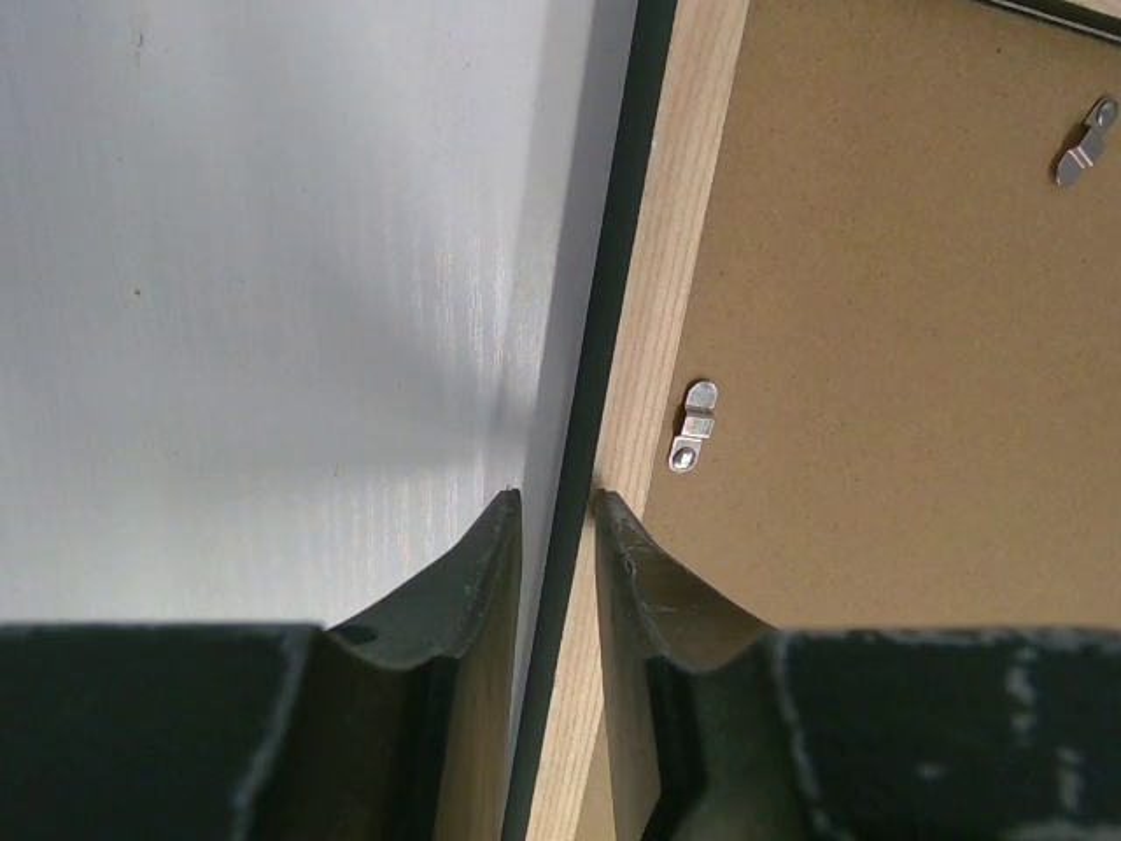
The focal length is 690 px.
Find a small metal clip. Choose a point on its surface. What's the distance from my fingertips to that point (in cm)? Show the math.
Where the fingertips would meet: pixel (557, 507), depth ≈ 14.9 cm
Small metal clip: pixel (697, 421), depth ≈ 15.5 cm
Ahead = object depth - fingertip depth = 15.5 - 14.9 = 0.6 cm
Right of the fingertips ≈ 3.2 cm
Down from the fingertips ≈ -1.9 cm
Total distance = √(ahead² + right² + down²) = √(0.6² + 3.2² + (-1.9)²) = 3.8 cm
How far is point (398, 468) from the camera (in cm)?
14.7
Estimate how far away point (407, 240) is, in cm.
13.1
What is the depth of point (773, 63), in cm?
13.0
